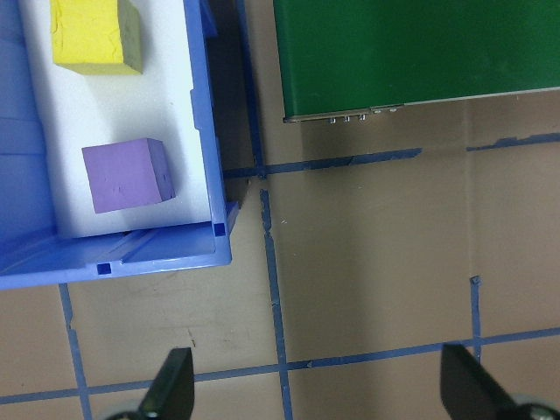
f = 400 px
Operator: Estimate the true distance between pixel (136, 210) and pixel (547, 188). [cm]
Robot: 45.8 centimetres
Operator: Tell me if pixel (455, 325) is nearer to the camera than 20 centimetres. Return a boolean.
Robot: false
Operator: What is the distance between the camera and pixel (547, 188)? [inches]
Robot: 18.3 inches
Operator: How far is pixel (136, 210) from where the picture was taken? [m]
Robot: 0.418 metres
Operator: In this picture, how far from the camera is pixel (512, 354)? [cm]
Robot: 49.3 centimetres
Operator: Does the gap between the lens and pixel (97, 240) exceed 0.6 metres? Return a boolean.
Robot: false
